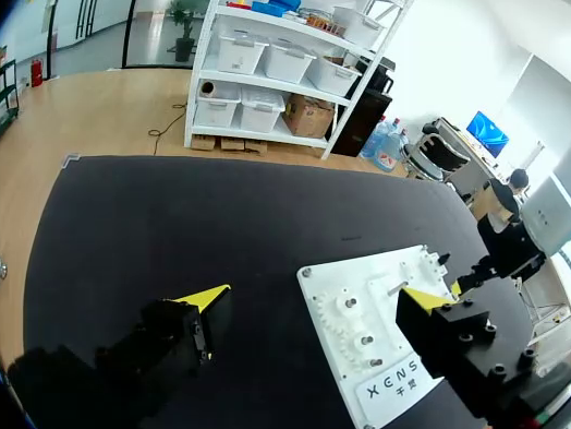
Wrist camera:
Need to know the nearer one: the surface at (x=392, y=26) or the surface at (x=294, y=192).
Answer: The surface at (x=294, y=192)
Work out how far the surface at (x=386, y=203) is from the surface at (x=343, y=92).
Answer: 118.6 centimeters
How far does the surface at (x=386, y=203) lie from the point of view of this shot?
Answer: 48.9 centimeters
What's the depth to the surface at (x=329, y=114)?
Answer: 151.4 centimeters
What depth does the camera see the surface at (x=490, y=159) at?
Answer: 191.5 centimeters
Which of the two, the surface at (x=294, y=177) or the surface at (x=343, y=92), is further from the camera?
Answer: The surface at (x=343, y=92)
